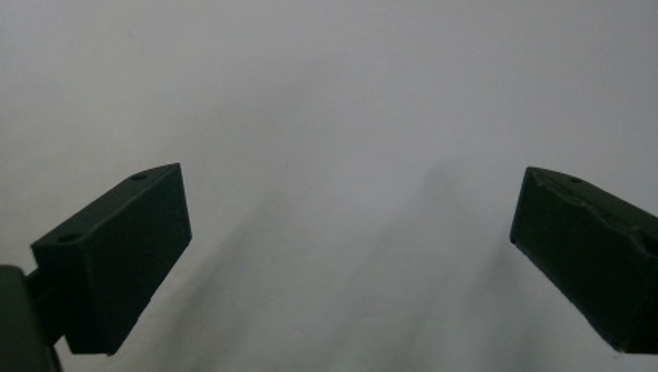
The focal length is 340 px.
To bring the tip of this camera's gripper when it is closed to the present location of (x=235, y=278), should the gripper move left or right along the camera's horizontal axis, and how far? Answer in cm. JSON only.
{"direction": "left", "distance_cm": 4.1}

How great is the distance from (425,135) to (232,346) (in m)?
0.102

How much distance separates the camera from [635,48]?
0.507ft

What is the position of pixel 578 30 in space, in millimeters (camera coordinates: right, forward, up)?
(119, 159, 74)

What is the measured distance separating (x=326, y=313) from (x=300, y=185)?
46 millimetres

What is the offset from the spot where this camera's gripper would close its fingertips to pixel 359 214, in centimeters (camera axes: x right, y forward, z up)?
(0.1, 0.7, -0.4)

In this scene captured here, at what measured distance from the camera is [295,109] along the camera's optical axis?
5.47 inches

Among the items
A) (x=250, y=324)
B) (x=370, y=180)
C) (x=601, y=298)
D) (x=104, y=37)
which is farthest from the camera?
(x=104, y=37)

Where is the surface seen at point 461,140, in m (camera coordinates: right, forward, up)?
(0.053, 0.133, 0.018)

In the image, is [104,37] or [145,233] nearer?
[145,233]

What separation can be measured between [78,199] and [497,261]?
0.150 m

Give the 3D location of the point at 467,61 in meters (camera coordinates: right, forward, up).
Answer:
(0.063, 0.150, 0.056)

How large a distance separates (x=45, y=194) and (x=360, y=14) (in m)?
0.153

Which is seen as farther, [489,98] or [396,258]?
[489,98]

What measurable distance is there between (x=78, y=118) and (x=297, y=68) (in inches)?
3.64

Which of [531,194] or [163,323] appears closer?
[531,194]

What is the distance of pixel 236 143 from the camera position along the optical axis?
5.19 inches

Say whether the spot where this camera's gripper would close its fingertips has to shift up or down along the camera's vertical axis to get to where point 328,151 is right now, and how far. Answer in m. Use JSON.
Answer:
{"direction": "up", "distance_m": 0.020}

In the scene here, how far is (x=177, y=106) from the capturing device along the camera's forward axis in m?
0.139

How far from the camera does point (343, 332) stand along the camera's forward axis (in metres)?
0.103

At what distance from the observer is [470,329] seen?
10.4 centimetres

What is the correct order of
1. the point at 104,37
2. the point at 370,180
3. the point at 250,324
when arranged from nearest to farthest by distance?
1. the point at 250,324
2. the point at 370,180
3. the point at 104,37

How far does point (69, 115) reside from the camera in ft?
0.448

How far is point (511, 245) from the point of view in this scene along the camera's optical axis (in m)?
0.115

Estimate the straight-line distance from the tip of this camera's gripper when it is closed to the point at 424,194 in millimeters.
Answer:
27

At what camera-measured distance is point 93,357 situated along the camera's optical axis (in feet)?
0.302

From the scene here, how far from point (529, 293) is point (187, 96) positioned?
0.486 ft
